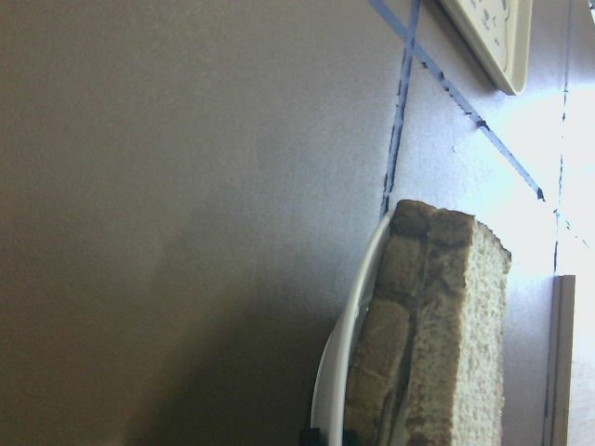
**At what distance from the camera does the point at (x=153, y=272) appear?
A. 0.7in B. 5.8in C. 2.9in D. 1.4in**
B

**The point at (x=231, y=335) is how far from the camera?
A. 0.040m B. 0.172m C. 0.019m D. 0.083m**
B

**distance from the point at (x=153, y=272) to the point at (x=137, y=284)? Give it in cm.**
0.7cm.

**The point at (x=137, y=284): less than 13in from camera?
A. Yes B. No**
A

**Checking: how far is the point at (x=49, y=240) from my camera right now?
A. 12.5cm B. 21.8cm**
A

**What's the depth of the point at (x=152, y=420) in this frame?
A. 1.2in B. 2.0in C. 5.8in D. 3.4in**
C

